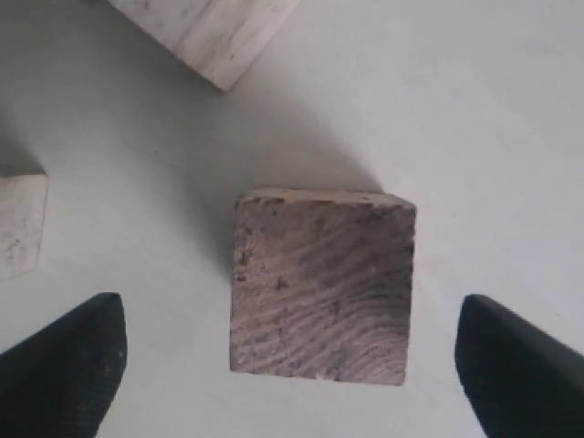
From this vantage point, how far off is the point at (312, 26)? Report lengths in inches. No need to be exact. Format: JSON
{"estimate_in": 6}
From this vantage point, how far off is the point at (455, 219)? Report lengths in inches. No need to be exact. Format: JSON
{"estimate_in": 7}
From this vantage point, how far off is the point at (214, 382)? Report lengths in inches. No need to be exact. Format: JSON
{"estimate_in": 7}
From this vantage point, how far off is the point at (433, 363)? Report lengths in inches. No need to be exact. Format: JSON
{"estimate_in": 7}
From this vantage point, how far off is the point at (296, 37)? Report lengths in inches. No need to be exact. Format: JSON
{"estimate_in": 6}
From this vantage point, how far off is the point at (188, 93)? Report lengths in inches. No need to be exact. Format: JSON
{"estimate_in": 7}
